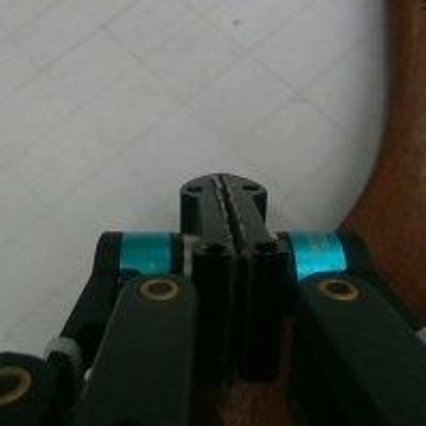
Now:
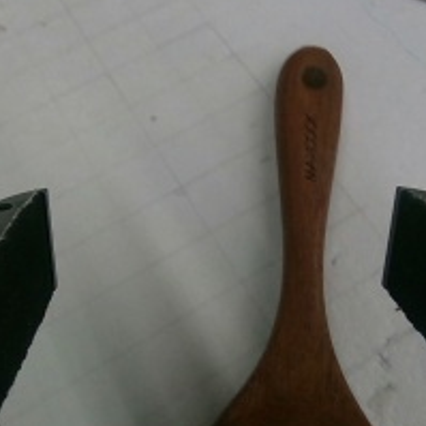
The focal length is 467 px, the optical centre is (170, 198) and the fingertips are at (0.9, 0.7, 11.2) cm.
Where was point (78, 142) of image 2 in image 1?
[147, 67]
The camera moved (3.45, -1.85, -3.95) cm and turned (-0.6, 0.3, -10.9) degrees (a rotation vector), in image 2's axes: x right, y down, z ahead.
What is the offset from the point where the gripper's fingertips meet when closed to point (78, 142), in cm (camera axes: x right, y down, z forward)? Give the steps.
Match in image 1: (147, 67)
Lens distortion: small
Without the rotation = (147, 67) rotated by (0.6, -0.3, 10.9) degrees = (170, 59)
Shift in x = 170 - 78 = 92 px
Pixels from centre = 170 - 170 = 0 px
Depth = (focal length * move right - pixels from centre * move ahead) / shift = (467 * 3.45 - 0 * (-3.95)) / 92 = (1611.15 - 0) / 92 = 1611.15 / 92 = 17.5 cm
Right of the camera = (x - centre x) * depth / focal length = (78 - 170) * 17.5 / 467 = -3.4 cm
Down from the camera = (y - centre y) * depth / focal length = (142 - 198) * 17.5 / 467 = -2.1 cm
From the fingertips = (right, down, depth) - fingertips = (-3.4, -2.1, 17.5) - (0.9, 0.7, 11.2) = (-4.3, -2.8, 6.3) cm
Between the fingers? no
